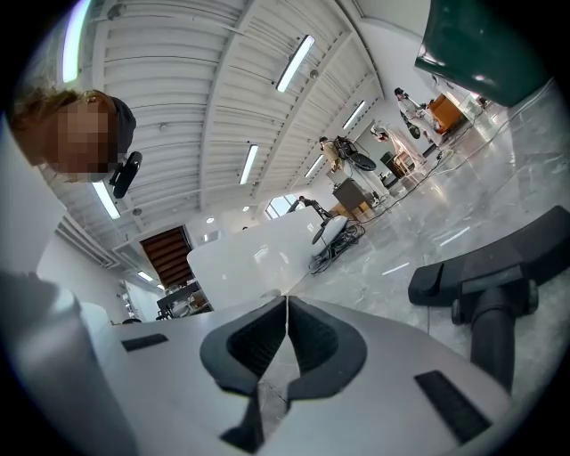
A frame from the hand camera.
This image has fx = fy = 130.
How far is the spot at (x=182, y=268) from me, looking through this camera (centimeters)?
About 375.7 cm
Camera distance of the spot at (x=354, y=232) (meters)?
About 0.980 m
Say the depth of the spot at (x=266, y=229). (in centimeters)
About 110.6 cm
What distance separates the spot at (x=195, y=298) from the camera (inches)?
About 99.6 in
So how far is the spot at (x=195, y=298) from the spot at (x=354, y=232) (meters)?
About 3.415 m
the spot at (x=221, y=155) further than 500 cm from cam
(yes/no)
No
